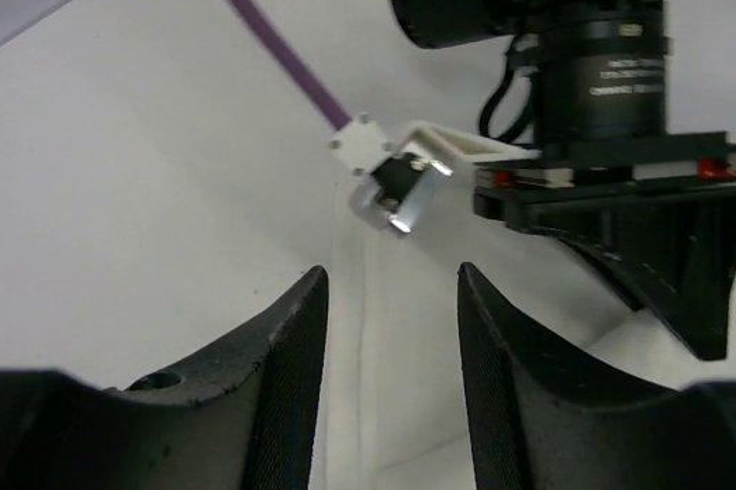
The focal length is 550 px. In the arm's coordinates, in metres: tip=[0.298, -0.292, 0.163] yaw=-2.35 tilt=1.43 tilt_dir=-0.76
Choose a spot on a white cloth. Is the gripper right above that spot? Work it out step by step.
White cloth: at (397, 459)
Spot straight below the gripper: (436, 401)
Offset right in the picture ≈ -0.019 m
Offset up in the picture ≈ -0.026 m
Picture right, in the arm's axes = (cos(yaw), sin(yaw)) = (cos(-2.35), sin(-2.35)) = (-0.703, -0.711)
Picture up, in the arm's axes = (-sin(yaw), cos(yaw)) = (0.711, -0.703)
Move = offset right × picture right + offset up × picture up = -0.019 × (-0.703, -0.711) + (-0.026) × (0.711, -0.703) = (-0.005, 0.032) m
Goal = tip + move = (0.298, -0.292) + (-0.005, 0.032) = (0.293, -0.260) m
Length of the move = √((-0.005)² + 0.032²) = 0.032 m
Lined up (within 0.02 m)? 0.032 ≥ 0.02, so no
